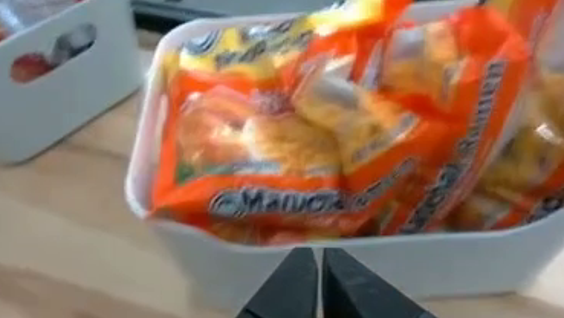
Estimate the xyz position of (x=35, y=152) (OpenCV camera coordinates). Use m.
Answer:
(-0.157, -0.004, 0.318)

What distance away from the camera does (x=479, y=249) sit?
0.20 m

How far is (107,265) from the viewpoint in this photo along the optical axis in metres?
0.28

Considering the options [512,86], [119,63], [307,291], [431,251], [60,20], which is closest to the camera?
[307,291]

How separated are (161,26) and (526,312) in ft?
1.12

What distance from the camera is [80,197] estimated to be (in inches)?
12.35

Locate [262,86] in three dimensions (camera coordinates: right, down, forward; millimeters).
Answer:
(-9, -32, 223)

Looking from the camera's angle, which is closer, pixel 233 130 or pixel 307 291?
pixel 307 291

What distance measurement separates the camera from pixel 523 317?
0.743 feet

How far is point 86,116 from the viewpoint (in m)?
0.33

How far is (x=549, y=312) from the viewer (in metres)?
0.23

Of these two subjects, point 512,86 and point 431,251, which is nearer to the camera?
point 512,86

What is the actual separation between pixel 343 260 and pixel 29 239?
259 mm

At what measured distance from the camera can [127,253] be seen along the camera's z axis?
28.0 centimetres

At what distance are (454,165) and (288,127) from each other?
0.07 meters

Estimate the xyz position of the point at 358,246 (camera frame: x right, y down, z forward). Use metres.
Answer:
(0.030, 0.035, 0.198)

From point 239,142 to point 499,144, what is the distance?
0.10 meters

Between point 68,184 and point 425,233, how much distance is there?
0.23m

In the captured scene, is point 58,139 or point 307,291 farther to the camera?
point 58,139

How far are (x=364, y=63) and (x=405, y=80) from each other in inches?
0.80

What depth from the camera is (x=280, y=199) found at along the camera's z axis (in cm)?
18.7

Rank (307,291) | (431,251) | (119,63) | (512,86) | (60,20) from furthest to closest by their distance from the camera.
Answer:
1. (119,63)
2. (60,20)
3. (431,251)
4. (512,86)
5. (307,291)

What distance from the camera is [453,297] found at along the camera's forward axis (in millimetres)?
237
